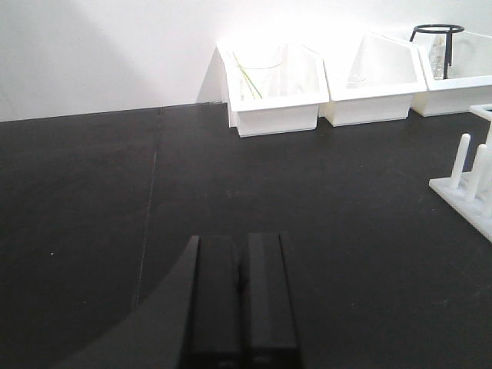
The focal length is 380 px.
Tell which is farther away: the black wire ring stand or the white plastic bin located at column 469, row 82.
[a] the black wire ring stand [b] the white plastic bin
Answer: a
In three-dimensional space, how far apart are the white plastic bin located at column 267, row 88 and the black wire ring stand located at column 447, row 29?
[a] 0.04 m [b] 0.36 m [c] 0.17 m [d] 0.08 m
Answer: b
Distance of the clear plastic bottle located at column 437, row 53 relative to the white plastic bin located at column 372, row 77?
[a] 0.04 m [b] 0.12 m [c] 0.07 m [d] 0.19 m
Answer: b
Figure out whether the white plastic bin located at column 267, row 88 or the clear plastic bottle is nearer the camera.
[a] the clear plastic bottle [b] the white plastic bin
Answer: a
